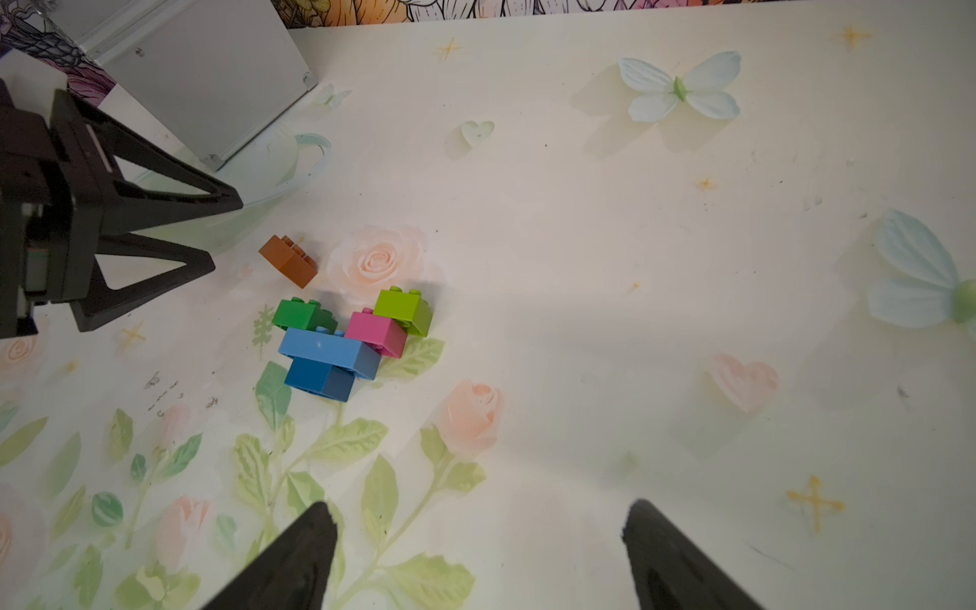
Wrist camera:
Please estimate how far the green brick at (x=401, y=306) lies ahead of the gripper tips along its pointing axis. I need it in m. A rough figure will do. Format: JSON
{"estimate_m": 0.16}

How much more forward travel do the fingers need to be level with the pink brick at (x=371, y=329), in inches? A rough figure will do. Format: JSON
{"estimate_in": 6}

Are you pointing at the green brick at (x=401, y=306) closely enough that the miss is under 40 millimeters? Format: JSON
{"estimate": false}

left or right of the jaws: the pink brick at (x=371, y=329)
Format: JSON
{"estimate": "left"}

